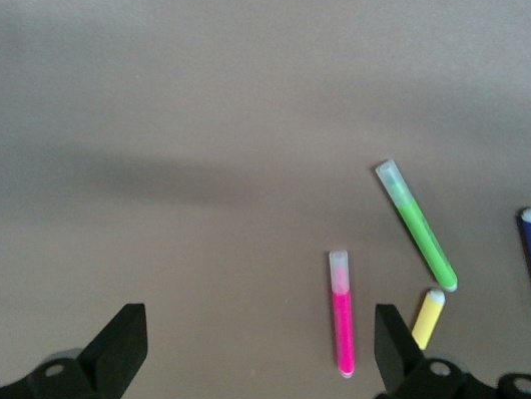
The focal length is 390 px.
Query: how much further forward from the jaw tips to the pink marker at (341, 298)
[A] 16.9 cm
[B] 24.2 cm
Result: A
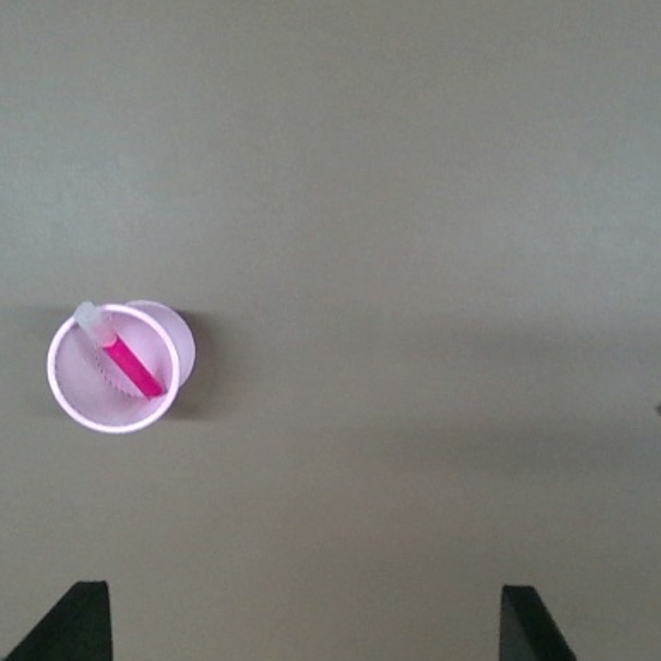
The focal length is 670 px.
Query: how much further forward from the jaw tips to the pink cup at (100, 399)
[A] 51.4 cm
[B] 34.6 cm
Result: B
